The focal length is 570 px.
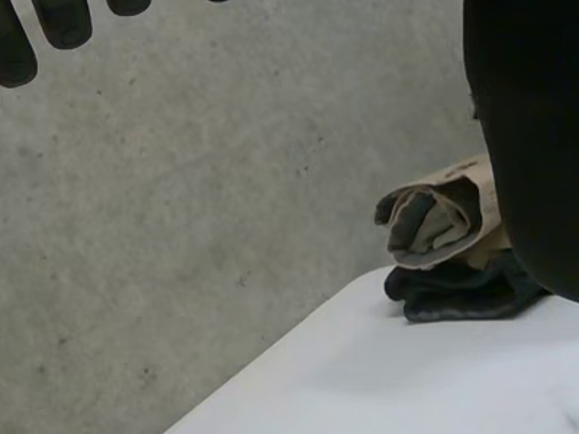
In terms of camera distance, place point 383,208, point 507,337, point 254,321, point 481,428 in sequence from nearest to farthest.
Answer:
point 481,428 < point 507,337 < point 383,208 < point 254,321

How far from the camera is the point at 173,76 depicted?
86.8 cm

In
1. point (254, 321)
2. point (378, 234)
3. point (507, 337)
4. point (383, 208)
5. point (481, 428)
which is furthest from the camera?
point (378, 234)

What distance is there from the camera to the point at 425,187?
2.009ft

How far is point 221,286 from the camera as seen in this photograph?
2.740ft

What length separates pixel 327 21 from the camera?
1.141 metres

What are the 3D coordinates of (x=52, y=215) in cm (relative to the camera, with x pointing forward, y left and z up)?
(69.8, 30.0, 0.2)

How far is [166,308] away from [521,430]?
492mm

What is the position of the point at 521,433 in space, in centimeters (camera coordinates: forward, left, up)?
(40.0, -15.5, -14.5)

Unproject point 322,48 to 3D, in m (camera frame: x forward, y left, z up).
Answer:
(1.110, -0.063, 0.328)

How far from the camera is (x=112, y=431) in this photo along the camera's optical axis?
2.248ft

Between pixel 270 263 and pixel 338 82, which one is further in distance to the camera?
pixel 338 82

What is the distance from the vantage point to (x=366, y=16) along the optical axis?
1.226m

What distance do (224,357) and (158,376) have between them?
10.6 cm

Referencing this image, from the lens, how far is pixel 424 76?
131.5cm

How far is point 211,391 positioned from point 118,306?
177 mm

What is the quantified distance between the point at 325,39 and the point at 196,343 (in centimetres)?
65.3

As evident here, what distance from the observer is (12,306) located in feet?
2.107

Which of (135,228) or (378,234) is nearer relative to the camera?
(135,228)

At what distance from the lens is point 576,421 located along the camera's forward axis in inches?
15.24

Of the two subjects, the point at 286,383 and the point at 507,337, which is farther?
the point at 286,383

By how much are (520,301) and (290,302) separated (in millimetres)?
418

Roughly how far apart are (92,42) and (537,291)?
2.129ft
